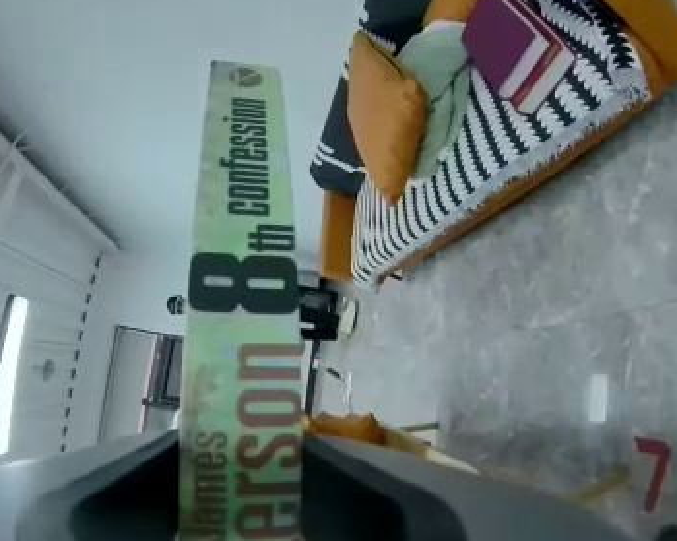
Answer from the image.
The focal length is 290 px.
Measured from the camera, the closer of the spot at pixel [499, 402] and the spot at pixel [130, 396] is the spot at pixel [499, 402].
Measured from the camera, the closer of the spot at pixel [111, 156] and the spot at pixel [200, 47] is the spot at pixel [200, 47].
Measured from the camera, the closer of the spot at pixel [119, 134] and the spot at pixel [282, 28] is the spot at pixel [282, 28].
The segment joining the spot at pixel [119, 134] and the spot at pixel [200, 47] has a length of 0.89 meters.
